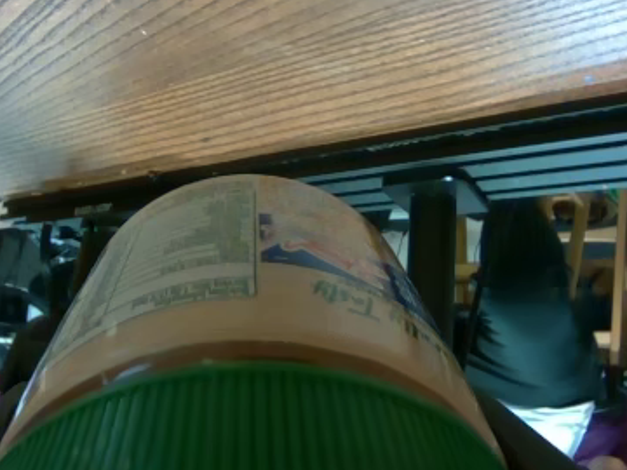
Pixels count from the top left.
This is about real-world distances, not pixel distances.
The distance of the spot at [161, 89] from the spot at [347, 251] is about 9.1 inches.
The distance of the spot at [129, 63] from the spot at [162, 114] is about 1.9 inches.
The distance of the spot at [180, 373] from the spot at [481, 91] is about 9.2 inches.
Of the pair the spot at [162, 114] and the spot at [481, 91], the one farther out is the spot at [162, 114].
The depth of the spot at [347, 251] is 3.4 inches.
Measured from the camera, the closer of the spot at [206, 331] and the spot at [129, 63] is the spot at [206, 331].
